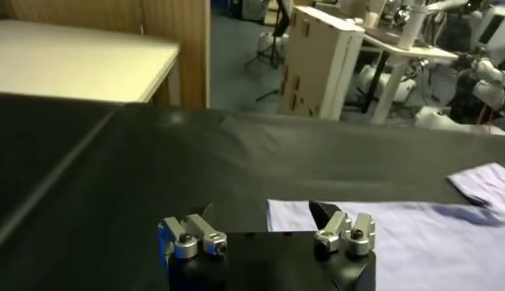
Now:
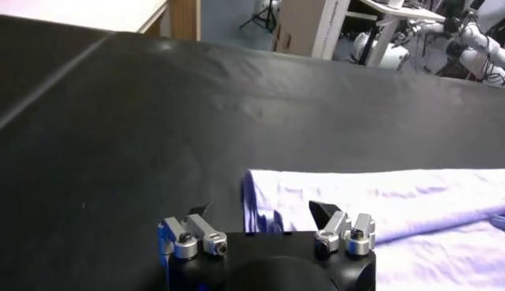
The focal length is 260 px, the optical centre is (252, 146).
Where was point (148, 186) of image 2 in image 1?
out of view
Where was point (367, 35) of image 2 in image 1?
[372, 68]
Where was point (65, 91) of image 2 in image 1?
[64, 192]
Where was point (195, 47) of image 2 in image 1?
[207, 117]
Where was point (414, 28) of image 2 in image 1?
[422, 62]
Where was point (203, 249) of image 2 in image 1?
on the gripper
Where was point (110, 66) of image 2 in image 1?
[116, 151]
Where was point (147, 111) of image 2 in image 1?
[158, 214]
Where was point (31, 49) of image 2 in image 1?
[32, 134]
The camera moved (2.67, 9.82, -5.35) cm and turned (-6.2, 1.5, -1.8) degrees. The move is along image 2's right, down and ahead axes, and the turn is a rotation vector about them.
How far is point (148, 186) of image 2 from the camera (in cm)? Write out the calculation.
Same point in image 1: out of view, so can't triangulate
Depth ≈ 28.2 cm
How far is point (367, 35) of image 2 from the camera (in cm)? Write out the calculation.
Same point in image 1: (372, 68)
Lens distortion: small
With the camera's turn undone = (372, 68) rotated by (6.2, -1.5, 1.8) degrees = (371, 41)
Disparity in y = 41 - 35 = 6 px, too small to triangulate
Depth ≈ 283.1 cm
